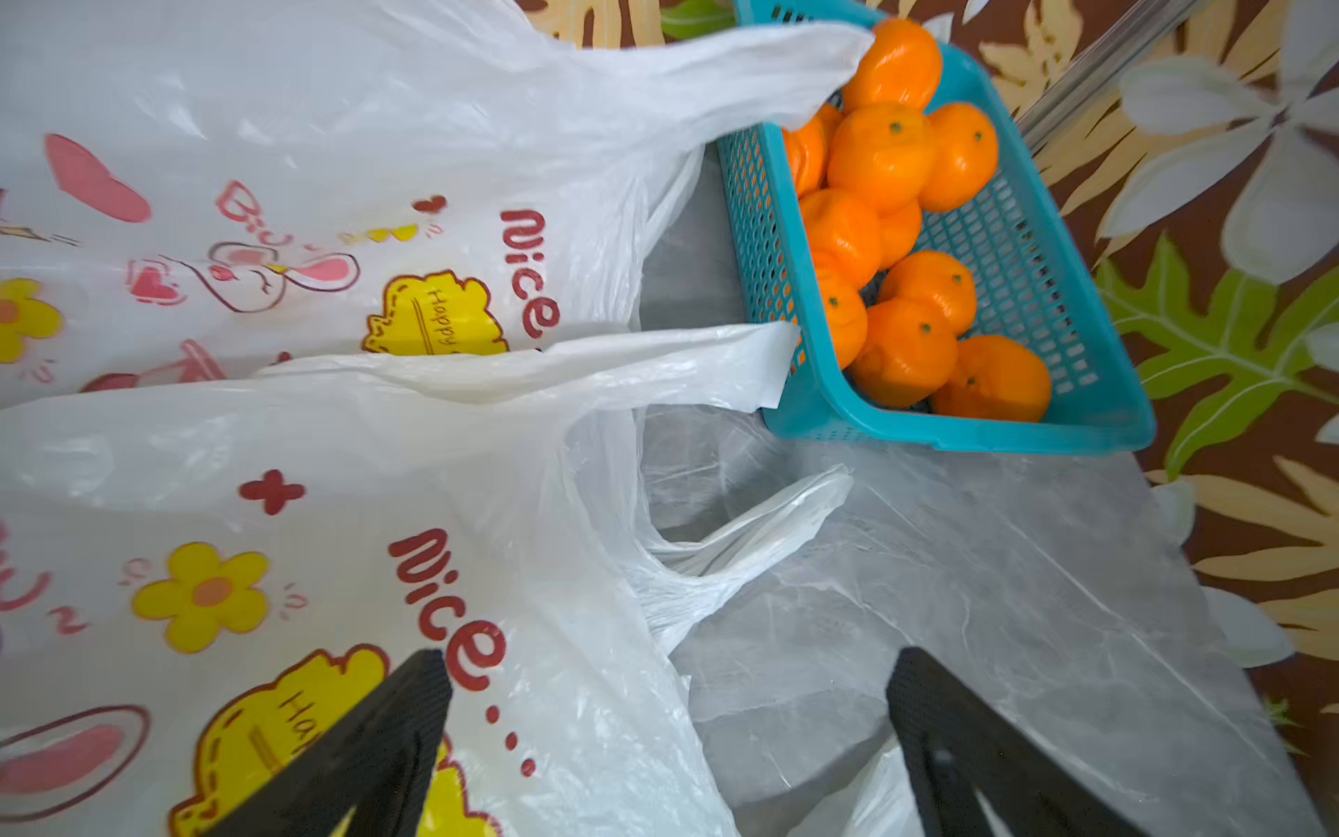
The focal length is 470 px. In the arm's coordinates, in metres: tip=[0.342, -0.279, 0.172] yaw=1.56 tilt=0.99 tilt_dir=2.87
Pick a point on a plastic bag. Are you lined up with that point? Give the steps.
Plastic bag: at (239, 219)
Going straight down, the gripper lands at: (564, 672)
Gap right in the picture ~ -0.155 m
Gap up in the picture ~ 0.160 m
Picture right, in the arm's axes = (cos(yaw), sin(yaw)) = (cos(1.56), sin(1.56)) = (0.011, 1.000)
Picture up, in the arm's axes = (-sin(yaw), cos(yaw)) = (-1.000, 0.011)
Move = gap right * picture right + gap up * picture up = -0.155 * (0.011, 1.000) + 0.160 * (-1.000, 0.011) = (-0.162, -0.153) m
New position = tip + move = (0.342, -0.279) + (-0.162, -0.153) = (0.180, -0.432) m
Length of the move = sqrt((-0.162)**2 + (-0.153)**2) = 0.223 m
Lined up (within 0.02 m)? 0.223 >= 0.02, so no
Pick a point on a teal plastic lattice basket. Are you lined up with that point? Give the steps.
Teal plastic lattice basket: at (1006, 236)
Going straight down, the gripper lands at: (564, 672)
Gap right in the picture ~ 0.323 m
Gap up in the picture ~ 0.294 m
Picture right, in the arm's axes = (cos(yaw), sin(yaw)) = (cos(1.56), sin(1.56)) = (0.011, 1.000)
Picture up, in the arm's axes = (-sin(yaw), cos(yaw)) = (-1.000, 0.011)
Move = gap right * picture right + gap up * picture up = 0.323 * (0.011, 1.000) + 0.294 * (-1.000, 0.011) = (-0.290, 0.326) m
New position = tip + move = (0.342, -0.279) + (-0.290, 0.326) = (0.052, 0.047) m
Length of the move = sqrt((-0.290)**2 + 0.326**2) = 0.436 m
Lined up (within 0.02 m)? 0.436 >= 0.02, so no
